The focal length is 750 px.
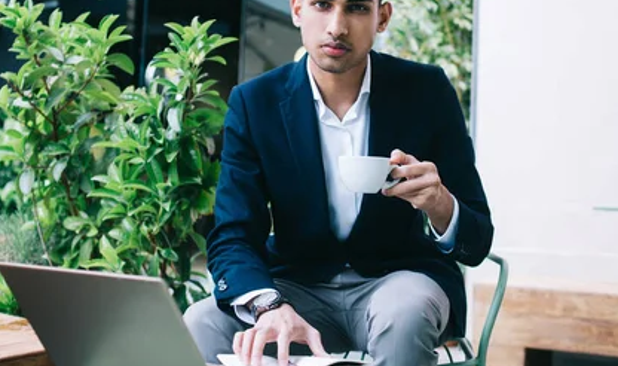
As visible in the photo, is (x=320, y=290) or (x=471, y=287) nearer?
(x=320, y=290)

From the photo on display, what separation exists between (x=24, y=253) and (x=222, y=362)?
220 centimetres

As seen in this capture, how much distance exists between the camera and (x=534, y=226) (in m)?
3.72

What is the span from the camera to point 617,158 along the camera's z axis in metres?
3.55

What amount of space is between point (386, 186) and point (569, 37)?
2.72m

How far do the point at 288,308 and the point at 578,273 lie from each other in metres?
2.62

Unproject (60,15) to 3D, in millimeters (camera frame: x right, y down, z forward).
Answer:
(-868, -583, 2582)

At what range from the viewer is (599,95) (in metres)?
3.58

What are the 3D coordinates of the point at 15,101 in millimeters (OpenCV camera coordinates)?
(-1004, -277, 2542)

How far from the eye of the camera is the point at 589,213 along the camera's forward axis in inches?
143

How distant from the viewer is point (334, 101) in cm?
177

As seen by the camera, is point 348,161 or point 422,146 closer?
point 348,161

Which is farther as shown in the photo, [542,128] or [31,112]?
[542,128]

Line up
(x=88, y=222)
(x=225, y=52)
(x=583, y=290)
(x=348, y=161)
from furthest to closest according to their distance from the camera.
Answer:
(x=225, y=52), (x=583, y=290), (x=88, y=222), (x=348, y=161)

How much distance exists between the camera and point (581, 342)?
321 cm

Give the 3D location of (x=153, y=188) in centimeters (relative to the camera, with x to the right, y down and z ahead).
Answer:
(-51, 2, 244)

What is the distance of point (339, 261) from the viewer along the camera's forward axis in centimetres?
169

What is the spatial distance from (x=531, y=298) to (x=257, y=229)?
1.98m

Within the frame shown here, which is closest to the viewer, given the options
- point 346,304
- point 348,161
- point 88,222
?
point 348,161

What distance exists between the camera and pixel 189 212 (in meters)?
2.54

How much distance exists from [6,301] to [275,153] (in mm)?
1572

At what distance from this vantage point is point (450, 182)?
169 centimetres

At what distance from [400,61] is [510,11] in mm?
2160
